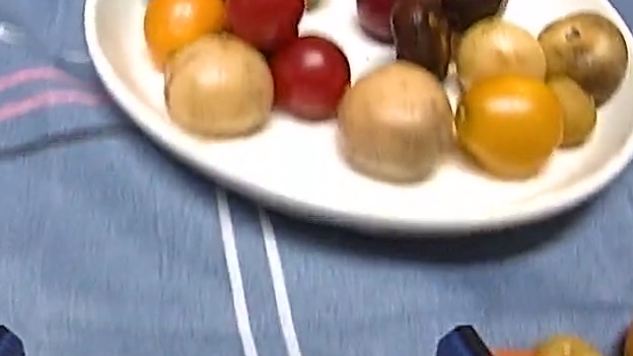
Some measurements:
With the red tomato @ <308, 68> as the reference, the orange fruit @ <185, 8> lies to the left in the picture.
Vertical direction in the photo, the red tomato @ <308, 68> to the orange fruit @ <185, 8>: up.
